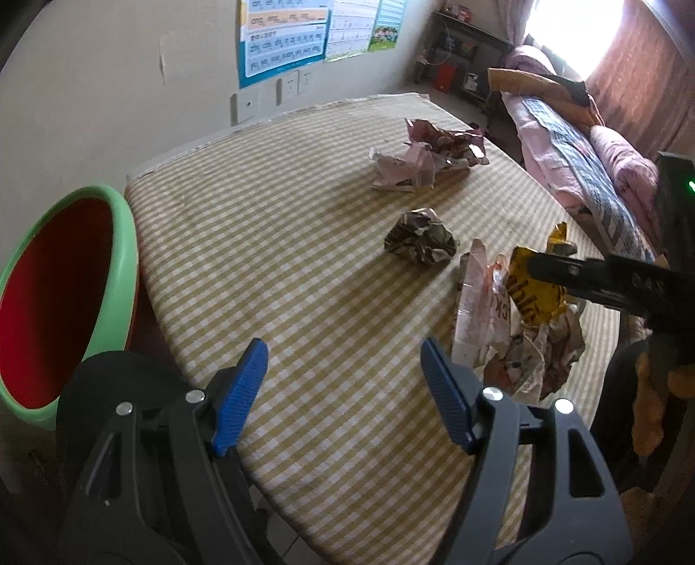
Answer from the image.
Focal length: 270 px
At what distance from the camera does point <125, 256> appear?
A) 12 inches B) 6 inches C) 3 inches
Answer: B)
Work out how far point <303, 317> is from the camera's viewpoint.
A) 14 inches B) 7 inches
Answer: B)
Camera distance of point <226, 240>?
A) 8 inches B) 4 inches
Answer: A)
At what distance from the camera does point <277, 450> appear?
A) 10 inches B) 21 inches C) 5 inches D) 41 inches
Answer: C)
does the camera sit more than 9 inches from point <397, 106>
A) Yes B) No
Answer: A)
How distant is point <226, 240> from point <303, 317>?
A) 1 inch B) 7 inches C) 4 inches D) 2 inches
Answer: C)
Depth of point <527, 120> from the viewer?
A) 295 inches B) 61 inches C) 28 inches D) 135 inches
Answer: C)
Camera-to-point <338, 448> range?
A) 10 inches B) 5 inches
Answer: B)
